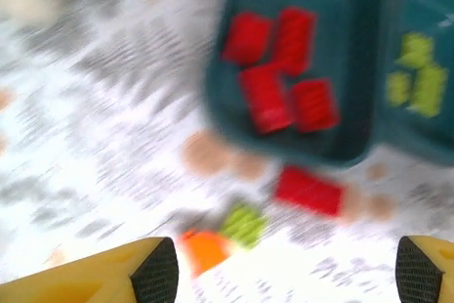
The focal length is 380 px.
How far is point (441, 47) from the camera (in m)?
0.495
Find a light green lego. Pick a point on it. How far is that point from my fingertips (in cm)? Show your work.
Where the fingertips would meet: at (286, 254), depth ≈ 9.4 cm
Light green lego: at (244, 224), depth ≈ 32.6 cm
Ahead = object depth - fingertip depth = 32.6 - 9.4 = 23.2 cm
Right of the fingertips ≈ -3.2 cm
Down from the fingertips ≈ 5.9 cm
Straight-line distance = √(ahead² + right² + down²) = √(23.2² + (-3.2)² + 5.9²) = 24.2 cm
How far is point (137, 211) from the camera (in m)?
0.317
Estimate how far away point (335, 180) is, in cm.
38.9
